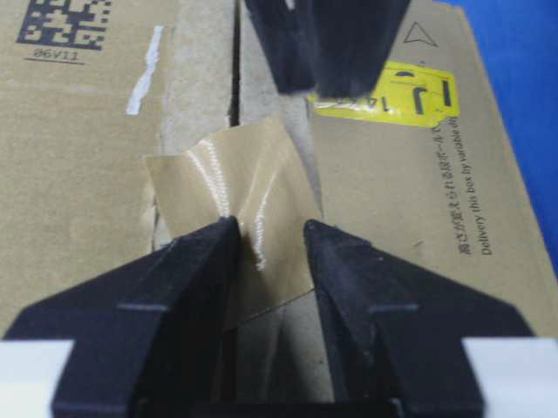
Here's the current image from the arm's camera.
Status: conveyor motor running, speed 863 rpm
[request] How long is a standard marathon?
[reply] A standard marathon is about 42.2 kilometres long.
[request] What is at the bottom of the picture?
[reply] Black gripper fingers
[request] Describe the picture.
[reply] Black gripper fingers are over a piece of brown tape or paper on a cardboard box, with a printed code and a yellow label nearby.
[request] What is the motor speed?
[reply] The motor speed is 863 rpm.
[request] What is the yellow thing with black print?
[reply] Sticker
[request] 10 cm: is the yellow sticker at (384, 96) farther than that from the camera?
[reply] Yes.
